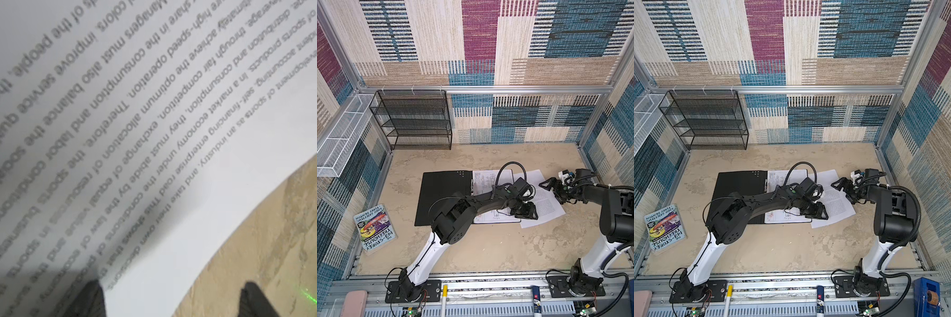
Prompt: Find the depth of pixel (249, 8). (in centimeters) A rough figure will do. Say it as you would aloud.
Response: Nine centimetres.

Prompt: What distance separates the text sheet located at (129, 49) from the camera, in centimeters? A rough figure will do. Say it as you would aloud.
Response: Eight centimetres.

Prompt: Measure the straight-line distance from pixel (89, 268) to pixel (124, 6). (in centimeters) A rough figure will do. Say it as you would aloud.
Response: Seven centimetres.

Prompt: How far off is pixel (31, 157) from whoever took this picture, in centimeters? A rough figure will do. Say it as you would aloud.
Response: Seven centimetres.

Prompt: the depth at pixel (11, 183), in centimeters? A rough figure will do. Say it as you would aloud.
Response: Seven centimetres.

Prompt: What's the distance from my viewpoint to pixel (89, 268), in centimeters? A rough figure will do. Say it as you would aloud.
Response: Nine centimetres.

